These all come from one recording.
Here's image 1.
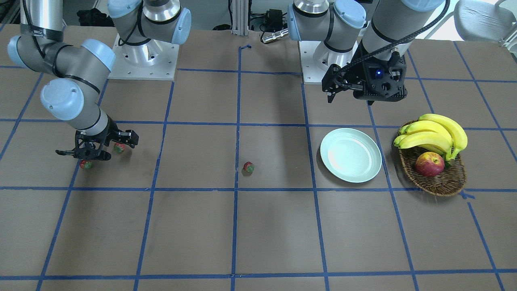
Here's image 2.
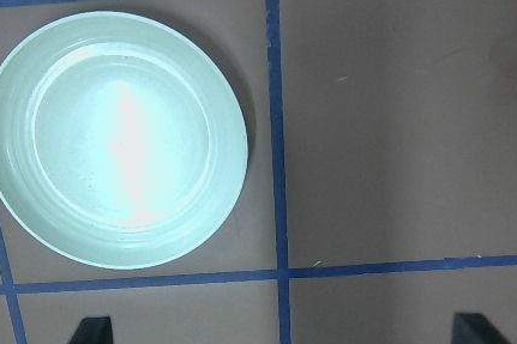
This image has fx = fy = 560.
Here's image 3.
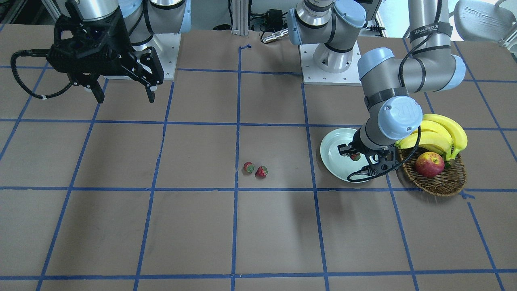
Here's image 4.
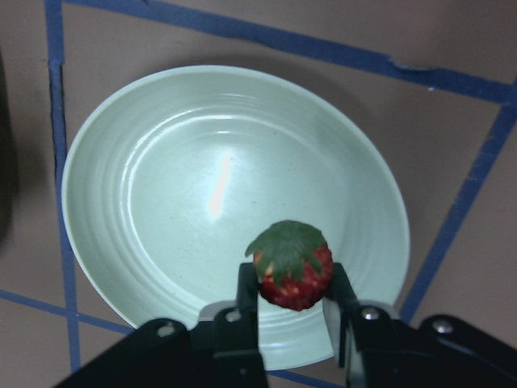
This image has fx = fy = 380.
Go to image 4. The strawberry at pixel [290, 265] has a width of 0.028 m.
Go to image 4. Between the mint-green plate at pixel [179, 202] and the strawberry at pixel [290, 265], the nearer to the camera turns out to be the strawberry.
